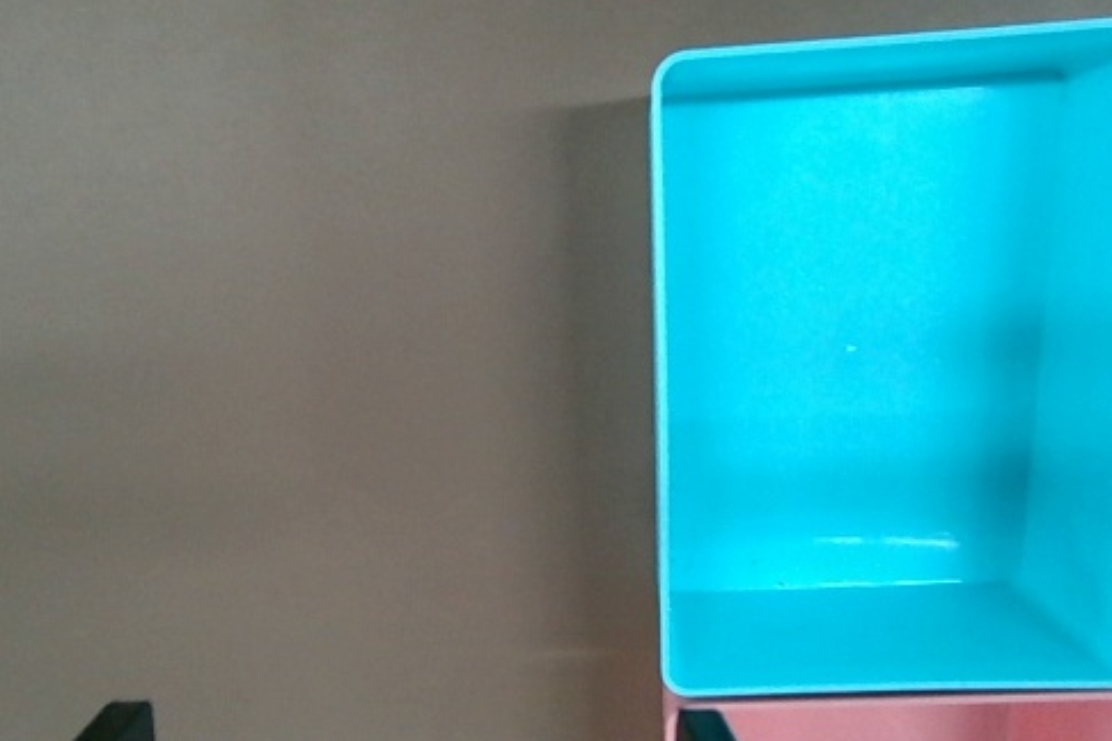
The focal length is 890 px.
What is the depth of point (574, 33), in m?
0.48
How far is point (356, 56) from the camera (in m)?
0.49
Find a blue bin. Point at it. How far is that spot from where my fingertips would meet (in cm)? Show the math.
Where the fingertips would meet: at (424, 728), depth: about 16.4 cm
Blue bin: at (927, 239), depth: about 49.3 cm
Ahead = object depth - fingertip depth = 49.3 - 16.4 = 32.9 cm
Right of the fingertips: about 25.9 cm
Down from the fingertips: about -15.3 cm
Straight-line distance = sqrt(ahead^2 + right^2 + down^2) = sqrt(32.9^2 + 25.9^2 + (-15.3)^2) = 44.6 cm
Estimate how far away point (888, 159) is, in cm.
48.4
